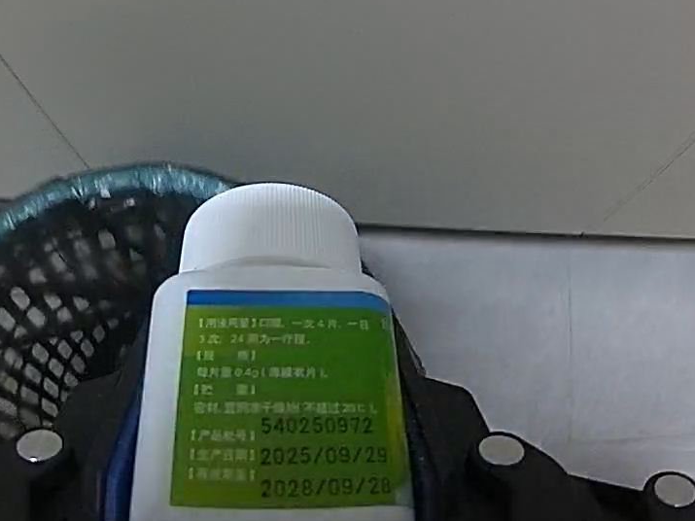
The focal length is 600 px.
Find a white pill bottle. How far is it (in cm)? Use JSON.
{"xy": [269, 468], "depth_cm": 7.4}
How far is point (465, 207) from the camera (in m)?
0.412
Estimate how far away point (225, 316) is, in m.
0.091
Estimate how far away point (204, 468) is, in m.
0.073
